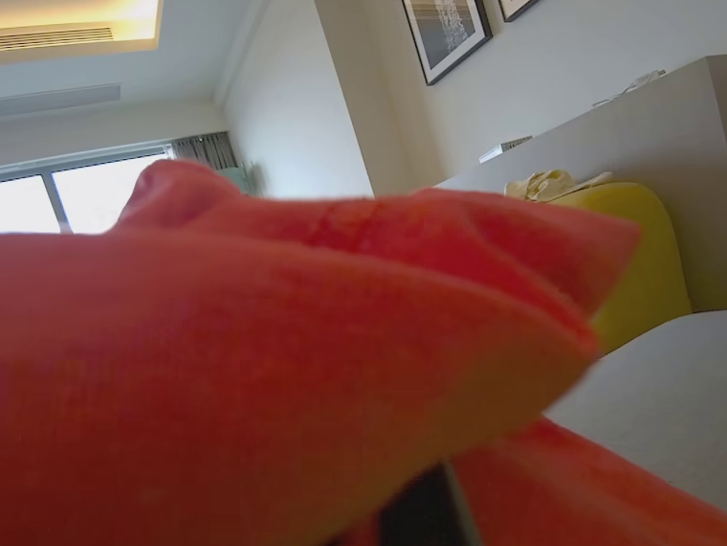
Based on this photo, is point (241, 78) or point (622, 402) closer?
point (622, 402)

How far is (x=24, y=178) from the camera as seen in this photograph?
3.343 m

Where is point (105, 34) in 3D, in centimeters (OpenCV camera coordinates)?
(-152.3, -141.1, 277.3)

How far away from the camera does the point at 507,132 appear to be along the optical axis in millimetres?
1949

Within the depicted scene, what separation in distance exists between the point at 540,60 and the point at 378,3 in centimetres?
104.4

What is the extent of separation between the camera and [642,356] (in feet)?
2.655

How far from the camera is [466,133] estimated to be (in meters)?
2.136

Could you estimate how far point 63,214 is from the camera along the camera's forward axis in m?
3.447

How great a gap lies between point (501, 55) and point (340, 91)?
0.863 metres

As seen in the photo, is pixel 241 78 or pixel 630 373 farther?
pixel 241 78

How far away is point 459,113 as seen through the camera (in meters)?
2.143

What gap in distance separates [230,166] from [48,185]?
130.9cm

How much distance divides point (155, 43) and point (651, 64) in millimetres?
2765

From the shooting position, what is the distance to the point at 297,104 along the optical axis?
110.55 inches

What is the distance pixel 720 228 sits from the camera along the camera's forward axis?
108.4cm

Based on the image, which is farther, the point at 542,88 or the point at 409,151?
the point at 409,151

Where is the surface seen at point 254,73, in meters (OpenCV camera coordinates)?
(-0.722, -1.325, 3.157)

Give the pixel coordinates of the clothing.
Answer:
(132, 392)
